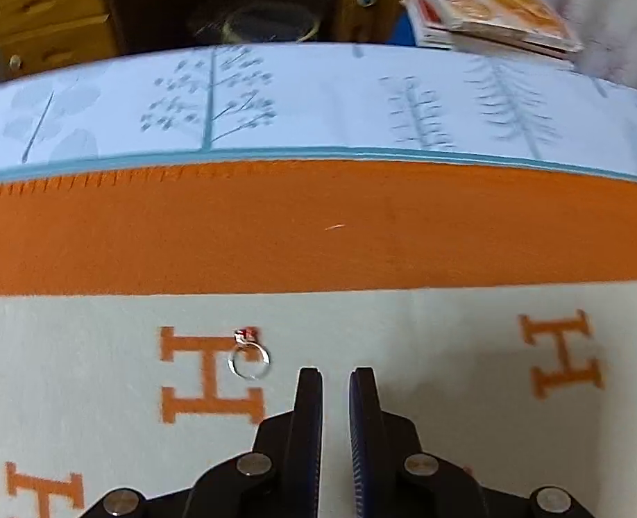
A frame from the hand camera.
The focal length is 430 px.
### Estimate, in the real 3D scene, the distance from the red stone at (250, 357) to the pale blue sheet at (330, 110).
0.158 m.

### Say which is more distant from the camera: the pale blue sheet at (330, 110) or the red stone at (250, 357).
The pale blue sheet.

### Where along the depth axis is point (334, 475), counting from the camera?
0.162 m.

### At what distance from the camera does point (442, 172) appear?
0.236 m.

### Point (405, 330): less than 0.09 m from camera? Write 1 for yes and 0 for no.
0

### Let me know the depth of point (462, 483).
0.070 m.

### How far away does point (210, 126) sit from the point where this was shot?
0.242 m.

